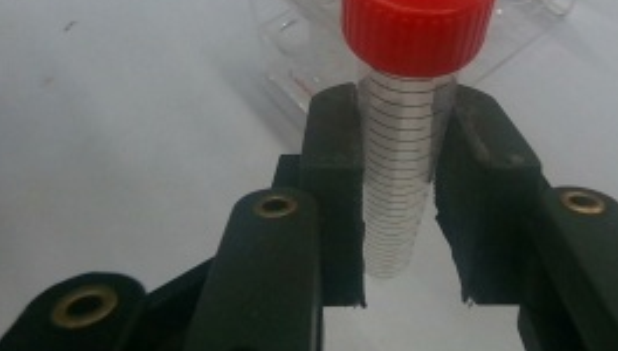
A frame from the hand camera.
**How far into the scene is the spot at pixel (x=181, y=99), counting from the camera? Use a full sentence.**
The distance between the camera and the spot at pixel (x=181, y=99) comes out to 26 centimeters.

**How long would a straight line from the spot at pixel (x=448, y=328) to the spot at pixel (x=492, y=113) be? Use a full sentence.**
The real-world distance between the spot at pixel (x=448, y=328) and the spot at pixel (x=492, y=113) is approximately 13 centimeters.

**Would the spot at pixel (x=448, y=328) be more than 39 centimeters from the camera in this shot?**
No.

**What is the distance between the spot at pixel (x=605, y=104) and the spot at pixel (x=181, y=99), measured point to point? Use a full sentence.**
The real-world distance between the spot at pixel (x=605, y=104) and the spot at pixel (x=181, y=99) is approximately 21 centimeters.

